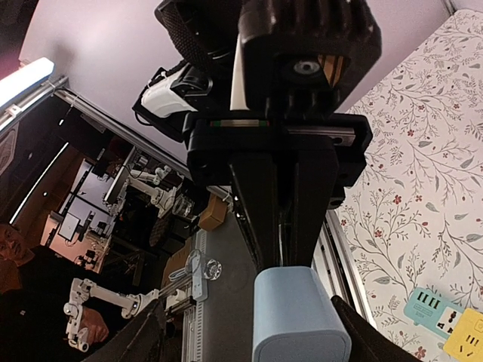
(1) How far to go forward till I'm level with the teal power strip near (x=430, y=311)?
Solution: 4.0 inches
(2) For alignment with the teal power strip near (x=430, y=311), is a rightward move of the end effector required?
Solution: yes
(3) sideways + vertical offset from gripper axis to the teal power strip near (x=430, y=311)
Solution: right: 10.5 inches / down: 7.7 inches
